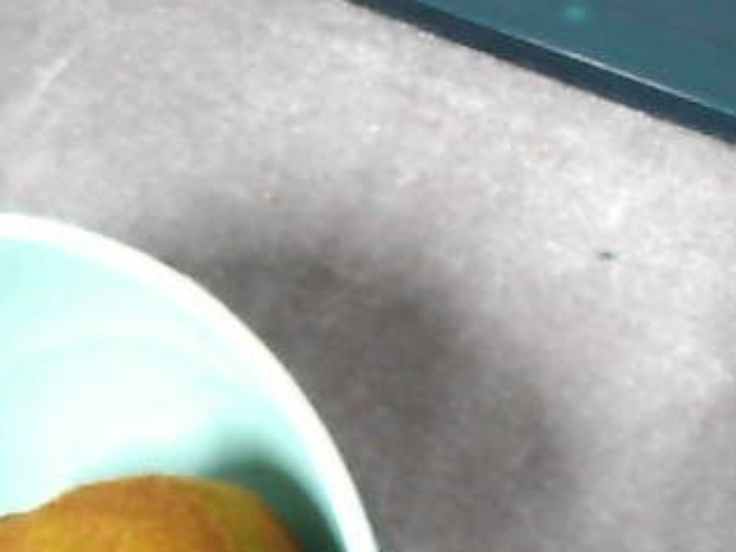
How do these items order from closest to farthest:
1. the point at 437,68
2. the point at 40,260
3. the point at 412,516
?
the point at 40,260
the point at 412,516
the point at 437,68

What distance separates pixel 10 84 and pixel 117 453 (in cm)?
7.9

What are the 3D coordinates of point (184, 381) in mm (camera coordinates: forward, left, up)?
(159, 28, -16)

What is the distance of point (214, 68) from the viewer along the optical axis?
19.6 cm

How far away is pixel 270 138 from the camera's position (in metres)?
0.189

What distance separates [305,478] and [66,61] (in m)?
0.105

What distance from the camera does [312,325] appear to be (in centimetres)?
17.8

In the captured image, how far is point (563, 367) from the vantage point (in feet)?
0.544

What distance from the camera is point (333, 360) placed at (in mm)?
175

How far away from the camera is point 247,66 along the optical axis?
0.638 feet

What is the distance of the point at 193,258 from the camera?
18.6 centimetres

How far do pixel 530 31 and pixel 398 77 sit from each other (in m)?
0.024

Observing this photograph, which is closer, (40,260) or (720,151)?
(40,260)

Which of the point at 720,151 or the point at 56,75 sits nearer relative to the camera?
the point at 720,151

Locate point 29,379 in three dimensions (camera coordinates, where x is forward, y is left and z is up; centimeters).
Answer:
(16.4, 5.3, -1.6)

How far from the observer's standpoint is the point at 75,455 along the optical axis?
16.9cm

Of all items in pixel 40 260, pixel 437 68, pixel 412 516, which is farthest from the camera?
pixel 437 68

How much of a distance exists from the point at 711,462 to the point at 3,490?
11.3 cm

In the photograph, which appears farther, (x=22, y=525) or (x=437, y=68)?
(x=437, y=68)

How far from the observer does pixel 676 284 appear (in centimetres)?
16.6

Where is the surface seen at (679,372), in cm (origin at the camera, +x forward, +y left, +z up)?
(16.2, -4.8, -1.5)

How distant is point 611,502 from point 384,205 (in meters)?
0.063

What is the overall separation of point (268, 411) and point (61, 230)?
0.034m
